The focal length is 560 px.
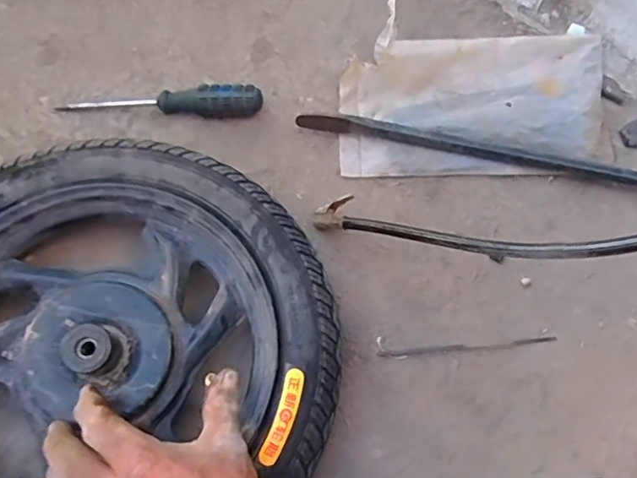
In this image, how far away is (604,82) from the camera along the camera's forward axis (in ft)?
1.894

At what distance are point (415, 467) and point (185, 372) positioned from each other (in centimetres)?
20.3

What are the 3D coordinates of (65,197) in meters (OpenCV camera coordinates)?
(-0.208, -0.034, 0.472)

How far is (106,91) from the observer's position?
56.4 cm

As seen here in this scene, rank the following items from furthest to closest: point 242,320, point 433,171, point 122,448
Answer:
point 433,171 > point 242,320 > point 122,448

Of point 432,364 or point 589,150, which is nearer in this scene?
point 432,364

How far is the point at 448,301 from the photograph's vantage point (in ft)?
1.646

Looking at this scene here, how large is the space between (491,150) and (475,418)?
0.249 m

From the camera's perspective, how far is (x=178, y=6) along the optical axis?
23.65 inches

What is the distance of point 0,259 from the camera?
1.527 feet

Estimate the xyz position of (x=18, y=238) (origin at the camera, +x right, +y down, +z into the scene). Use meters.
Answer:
(-0.246, 0.000, 0.471)

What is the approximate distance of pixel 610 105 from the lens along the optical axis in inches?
22.52

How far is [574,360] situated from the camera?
1.599ft

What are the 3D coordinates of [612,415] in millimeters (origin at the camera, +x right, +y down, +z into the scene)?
(255, 153, 475)

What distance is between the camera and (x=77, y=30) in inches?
23.19

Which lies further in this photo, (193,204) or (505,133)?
(505,133)

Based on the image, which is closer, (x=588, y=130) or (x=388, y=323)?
(x=388, y=323)

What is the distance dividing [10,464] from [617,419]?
0.499 metres

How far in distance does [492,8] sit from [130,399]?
0.526m

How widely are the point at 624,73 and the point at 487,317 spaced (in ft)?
0.993

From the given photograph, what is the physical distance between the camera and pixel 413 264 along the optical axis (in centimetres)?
51.2

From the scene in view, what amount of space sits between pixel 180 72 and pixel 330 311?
0.297 meters

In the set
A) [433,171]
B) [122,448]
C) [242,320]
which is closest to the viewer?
[122,448]
